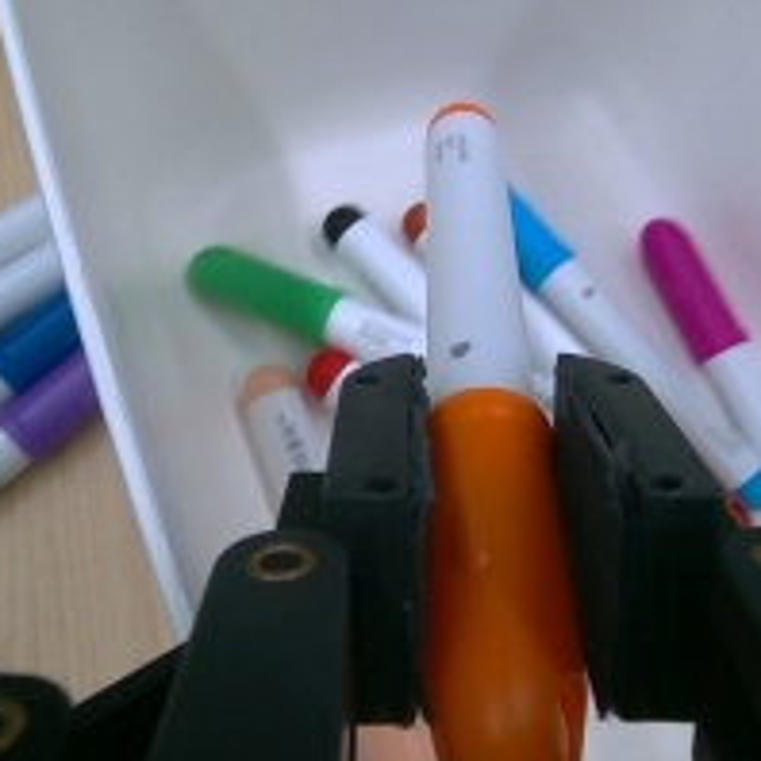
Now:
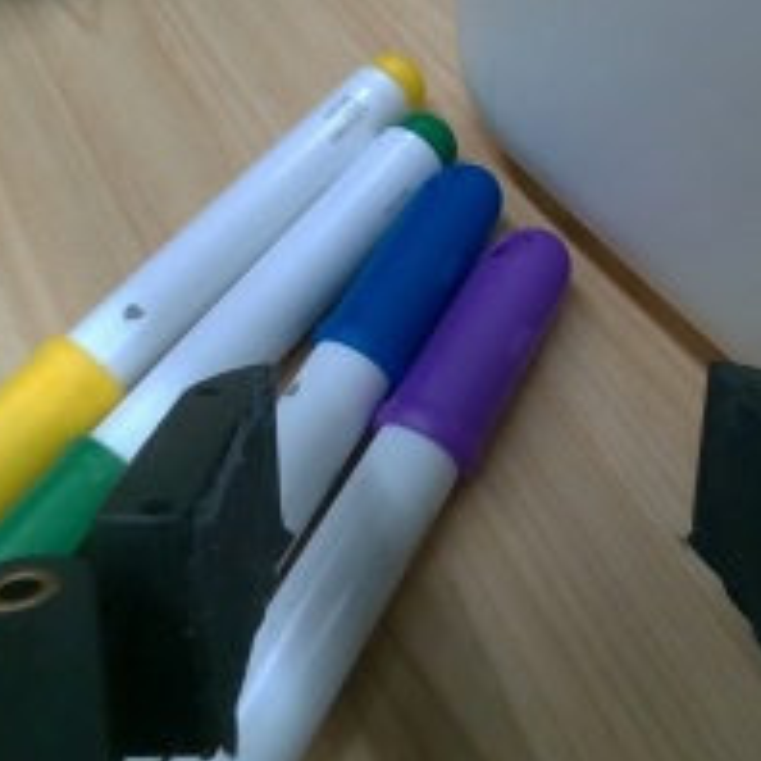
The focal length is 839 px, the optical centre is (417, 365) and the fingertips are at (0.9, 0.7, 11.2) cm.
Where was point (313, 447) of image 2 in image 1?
out of view
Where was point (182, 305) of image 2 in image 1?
out of view
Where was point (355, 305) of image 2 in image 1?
[6, 342]
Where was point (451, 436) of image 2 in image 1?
[27, 443]
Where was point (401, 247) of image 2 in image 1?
[51, 312]
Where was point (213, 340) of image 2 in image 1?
out of view
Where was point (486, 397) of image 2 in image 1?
[59, 425]
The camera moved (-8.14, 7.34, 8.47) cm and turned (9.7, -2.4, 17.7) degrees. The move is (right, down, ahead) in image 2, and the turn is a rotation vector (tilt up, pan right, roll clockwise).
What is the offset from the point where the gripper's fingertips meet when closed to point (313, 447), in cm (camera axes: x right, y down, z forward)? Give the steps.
In image 1: out of view, so can't triangulate
Estimated depth: about 12.7 cm
Right of the camera = (x - centre x) * depth / focal length = (313 - 417) * 12.7 / 839 = -1.6 cm
Down from the camera = (y - centre y) * depth / focal length = (447 - 365) * 12.7 / 839 = 1.2 cm
Offset = (right, down, depth) - fingertips = (-1.6, 1.2, 12.7) - (0.9, 0.7, 11.2) = (-2.5, 0.5, 1.5) cm
If I closed now, would that point be between the fingertips? maybe
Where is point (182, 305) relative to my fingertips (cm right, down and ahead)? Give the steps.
In image 1: out of view, so can't triangulate
Estimated depth: about 14.1 cm
Right of the camera = (x - centre x) * depth / focal length = (182 - 417) * 14.1 / 839 = -3.9 cm
Down from the camera = (y - centre y) * depth / focal length = (305 - 365) * 14.1 / 839 = -1.0 cm
Offset = (right, down, depth) - fingertips = (-3.9, -1.0, 14.1) - (0.9, 0.7, 11.2) = (-4.8, -1.7, 2.9) cm
If I closed now, would that point be between the fingertips? no
